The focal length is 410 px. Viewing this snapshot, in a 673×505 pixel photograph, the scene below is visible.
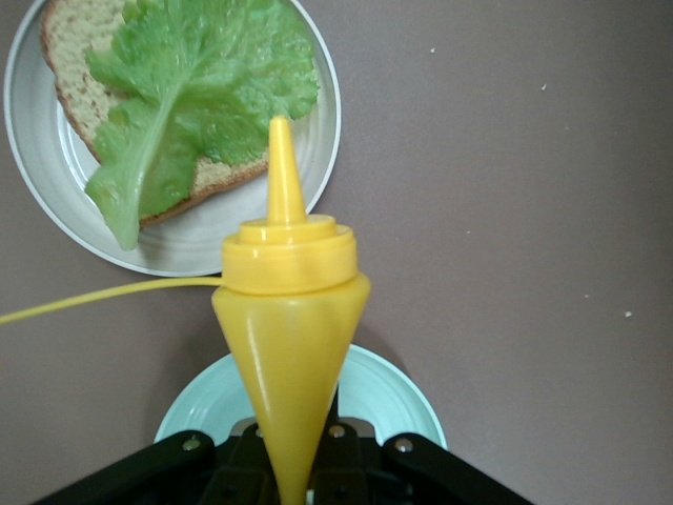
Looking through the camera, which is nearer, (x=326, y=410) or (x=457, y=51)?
(x=326, y=410)

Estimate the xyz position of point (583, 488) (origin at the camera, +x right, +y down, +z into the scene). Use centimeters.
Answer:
(18.8, 18.0, 31.0)

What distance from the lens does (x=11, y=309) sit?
10.76 inches

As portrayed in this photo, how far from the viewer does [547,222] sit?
294mm

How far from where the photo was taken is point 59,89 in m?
0.241

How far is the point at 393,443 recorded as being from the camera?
0.111 metres

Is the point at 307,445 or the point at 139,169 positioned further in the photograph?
the point at 139,169

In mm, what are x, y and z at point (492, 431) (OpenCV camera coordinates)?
(115, 133, 302)

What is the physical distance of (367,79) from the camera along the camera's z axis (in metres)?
0.279

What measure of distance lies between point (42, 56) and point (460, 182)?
278 mm

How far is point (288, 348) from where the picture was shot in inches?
4.07

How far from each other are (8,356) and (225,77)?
239mm

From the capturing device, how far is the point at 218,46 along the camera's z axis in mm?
228

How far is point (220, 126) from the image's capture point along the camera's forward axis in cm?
24.0

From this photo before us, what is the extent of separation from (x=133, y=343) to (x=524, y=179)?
11.75 inches

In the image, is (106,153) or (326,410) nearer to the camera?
(326,410)

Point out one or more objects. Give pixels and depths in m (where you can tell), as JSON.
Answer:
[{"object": "yellow squeeze bottle", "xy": [285, 337], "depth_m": 0.103}, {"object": "thin yellow string", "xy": [96, 297]}]

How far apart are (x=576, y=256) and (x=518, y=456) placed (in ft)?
0.513
